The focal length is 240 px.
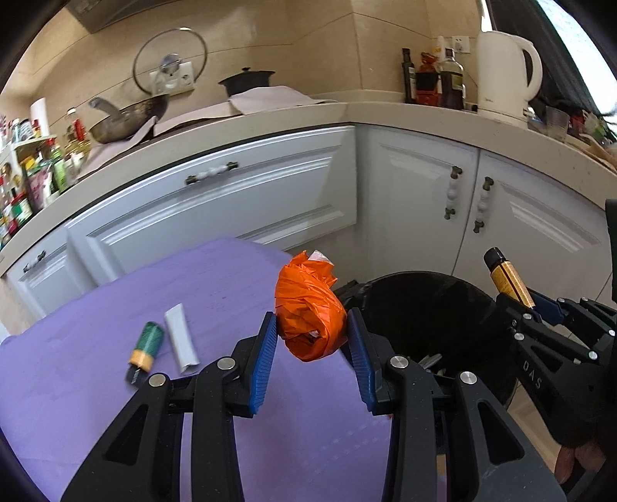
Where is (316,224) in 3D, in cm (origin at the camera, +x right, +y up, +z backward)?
(1.4, 10.1, -67.4)

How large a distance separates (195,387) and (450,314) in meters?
0.396

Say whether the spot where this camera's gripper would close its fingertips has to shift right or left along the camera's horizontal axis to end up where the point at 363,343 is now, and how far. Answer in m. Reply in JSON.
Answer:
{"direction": "right", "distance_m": 0.021}

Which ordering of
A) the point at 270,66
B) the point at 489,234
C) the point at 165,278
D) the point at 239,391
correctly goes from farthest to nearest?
the point at 270,66 → the point at 489,234 → the point at 165,278 → the point at 239,391

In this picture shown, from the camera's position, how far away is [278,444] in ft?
0.404

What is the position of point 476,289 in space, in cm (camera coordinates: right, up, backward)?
(25.7, -4.6, -30.2)

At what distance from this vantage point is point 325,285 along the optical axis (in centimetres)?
12.1

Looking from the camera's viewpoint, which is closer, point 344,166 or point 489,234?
point 489,234

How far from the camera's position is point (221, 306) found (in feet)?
0.768

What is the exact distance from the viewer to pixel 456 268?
1.618 ft

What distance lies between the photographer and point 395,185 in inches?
22.67

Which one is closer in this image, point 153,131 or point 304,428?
point 304,428

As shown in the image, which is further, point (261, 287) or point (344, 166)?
point (344, 166)

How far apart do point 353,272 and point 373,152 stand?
0.486 metres

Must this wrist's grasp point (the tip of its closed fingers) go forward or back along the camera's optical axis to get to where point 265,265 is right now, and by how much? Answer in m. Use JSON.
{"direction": "forward", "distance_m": 0.164}

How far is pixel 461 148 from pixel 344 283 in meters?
0.689

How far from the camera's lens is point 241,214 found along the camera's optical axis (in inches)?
21.39

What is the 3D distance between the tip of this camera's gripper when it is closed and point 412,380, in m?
0.074

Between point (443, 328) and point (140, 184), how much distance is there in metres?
0.654

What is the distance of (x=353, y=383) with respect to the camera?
0.157m

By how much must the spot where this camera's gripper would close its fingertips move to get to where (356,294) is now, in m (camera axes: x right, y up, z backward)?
(0.064, -0.016, -0.203)

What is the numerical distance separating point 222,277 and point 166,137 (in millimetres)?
373

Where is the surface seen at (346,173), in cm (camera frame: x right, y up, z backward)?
(9.9, 24.2, -63.3)

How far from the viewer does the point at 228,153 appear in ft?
1.484

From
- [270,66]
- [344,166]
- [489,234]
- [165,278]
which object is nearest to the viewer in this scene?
[165,278]

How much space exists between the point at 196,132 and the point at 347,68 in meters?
0.583

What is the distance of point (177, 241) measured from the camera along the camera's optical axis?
487 millimetres
